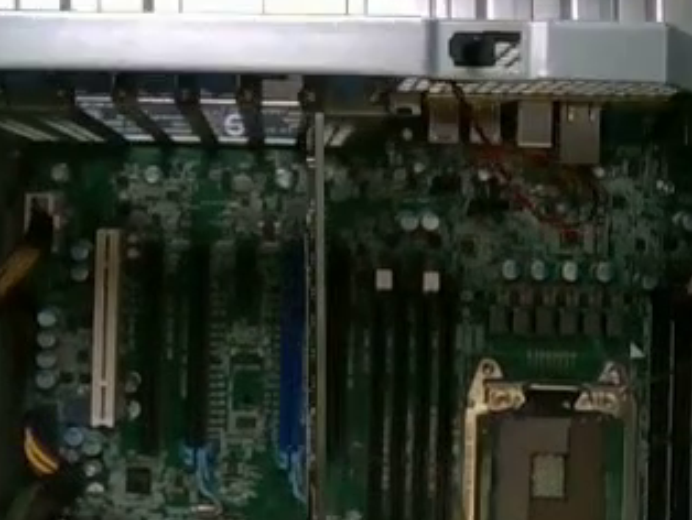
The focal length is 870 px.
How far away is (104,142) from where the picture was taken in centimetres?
38.0

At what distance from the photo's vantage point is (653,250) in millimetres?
403

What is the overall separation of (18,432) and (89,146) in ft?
0.437

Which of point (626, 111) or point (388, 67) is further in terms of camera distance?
point (626, 111)

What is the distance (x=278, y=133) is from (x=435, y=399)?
0.140 m

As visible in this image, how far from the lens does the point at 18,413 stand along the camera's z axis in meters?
0.378

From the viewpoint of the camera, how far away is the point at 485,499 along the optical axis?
398 mm

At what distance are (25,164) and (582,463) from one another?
0.283m

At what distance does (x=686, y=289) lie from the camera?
1.265ft

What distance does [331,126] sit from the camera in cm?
31.5

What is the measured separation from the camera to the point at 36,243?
318 millimetres

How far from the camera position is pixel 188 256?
15.14 inches

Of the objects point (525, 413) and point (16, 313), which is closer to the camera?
point (16, 313)

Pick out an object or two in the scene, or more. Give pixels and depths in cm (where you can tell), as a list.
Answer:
- ram [318,327]
- motherboard [212,351]: 38.8 cm

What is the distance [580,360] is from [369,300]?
0.098 m

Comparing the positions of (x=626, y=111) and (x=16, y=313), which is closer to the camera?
(x=16, y=313)

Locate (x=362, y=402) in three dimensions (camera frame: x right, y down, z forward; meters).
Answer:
(0.006, 0.063, 0.394)

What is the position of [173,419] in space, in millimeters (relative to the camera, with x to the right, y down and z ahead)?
(-78, 72, 387)
